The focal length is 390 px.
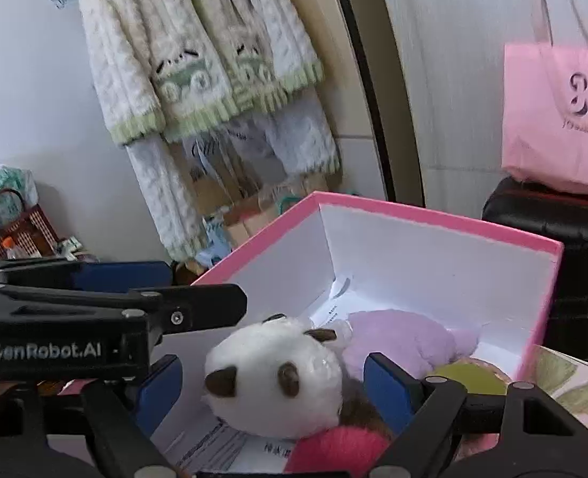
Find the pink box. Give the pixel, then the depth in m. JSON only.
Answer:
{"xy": [425, 214], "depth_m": 0.265}

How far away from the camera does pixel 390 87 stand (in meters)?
1.072

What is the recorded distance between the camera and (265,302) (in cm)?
31.2

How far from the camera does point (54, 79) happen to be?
3.605 ft

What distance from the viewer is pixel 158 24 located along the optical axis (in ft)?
2.439

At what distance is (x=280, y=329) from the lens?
0.745 ft

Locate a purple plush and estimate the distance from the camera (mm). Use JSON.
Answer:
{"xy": [404, 337], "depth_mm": 243}

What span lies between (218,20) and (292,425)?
0.900m

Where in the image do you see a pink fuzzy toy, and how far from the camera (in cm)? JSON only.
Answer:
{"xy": [340, 444], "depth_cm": 19.0}

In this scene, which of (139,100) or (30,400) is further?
(139,100)

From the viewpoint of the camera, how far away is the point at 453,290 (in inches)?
10.98

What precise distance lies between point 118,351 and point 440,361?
0.202m

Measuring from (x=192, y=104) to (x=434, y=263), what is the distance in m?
0.712

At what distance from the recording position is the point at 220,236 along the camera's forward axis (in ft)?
4.029

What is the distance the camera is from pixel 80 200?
4.155ft

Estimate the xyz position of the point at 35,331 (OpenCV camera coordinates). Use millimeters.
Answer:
(-67, 23, 86)

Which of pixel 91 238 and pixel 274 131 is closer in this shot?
pixel 274 131

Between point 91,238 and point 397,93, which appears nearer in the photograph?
point 397,93

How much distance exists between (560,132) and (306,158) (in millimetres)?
728

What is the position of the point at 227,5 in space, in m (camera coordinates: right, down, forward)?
(-0.151, -0.575, 0.840)
